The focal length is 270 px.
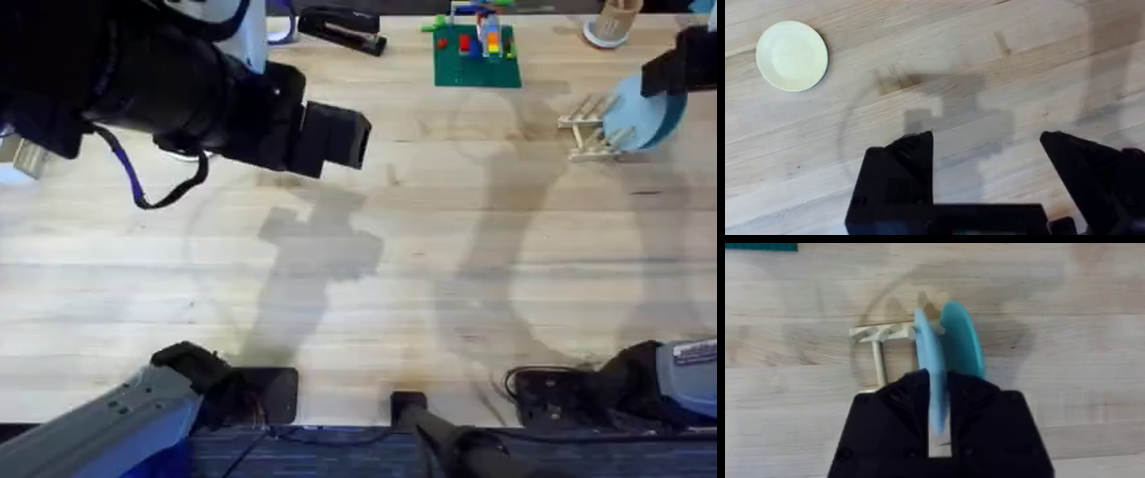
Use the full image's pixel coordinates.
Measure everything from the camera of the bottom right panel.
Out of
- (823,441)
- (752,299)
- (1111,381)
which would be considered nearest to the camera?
(752,299)

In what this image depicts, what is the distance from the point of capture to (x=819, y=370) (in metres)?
0.30

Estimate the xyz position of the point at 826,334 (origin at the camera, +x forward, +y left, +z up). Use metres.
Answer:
(0.291, 0.117, 0.029)

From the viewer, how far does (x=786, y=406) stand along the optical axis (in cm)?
30.0

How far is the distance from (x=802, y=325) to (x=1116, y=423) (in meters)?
0.39

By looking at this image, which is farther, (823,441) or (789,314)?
(823,441)

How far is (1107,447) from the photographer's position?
0.34 metres

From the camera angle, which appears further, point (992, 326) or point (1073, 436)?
point (1073, 436)

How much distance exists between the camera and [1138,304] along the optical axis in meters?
0.32

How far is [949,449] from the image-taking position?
32.5 cm

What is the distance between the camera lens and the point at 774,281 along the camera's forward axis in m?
0.28

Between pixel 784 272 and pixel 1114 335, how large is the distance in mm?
378

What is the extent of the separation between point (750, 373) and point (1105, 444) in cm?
43.2

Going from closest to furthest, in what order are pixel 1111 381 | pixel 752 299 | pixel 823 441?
1. pixel 752 299
2. pixel 823 441
3. pixel 1111 381

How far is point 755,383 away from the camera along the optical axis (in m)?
0.29

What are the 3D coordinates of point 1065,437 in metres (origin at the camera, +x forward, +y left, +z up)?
(0.337, -0.164, -0.097)

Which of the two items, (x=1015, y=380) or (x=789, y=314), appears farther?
(x=1015, y=380)

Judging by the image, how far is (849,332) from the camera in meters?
0.28

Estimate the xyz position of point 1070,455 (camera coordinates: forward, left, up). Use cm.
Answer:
(34.2, -17.2, -12.2)

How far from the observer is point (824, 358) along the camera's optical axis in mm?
295

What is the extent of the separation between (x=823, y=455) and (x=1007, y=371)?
0.24 m

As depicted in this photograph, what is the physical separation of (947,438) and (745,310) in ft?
0.85

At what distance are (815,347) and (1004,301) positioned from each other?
215mm
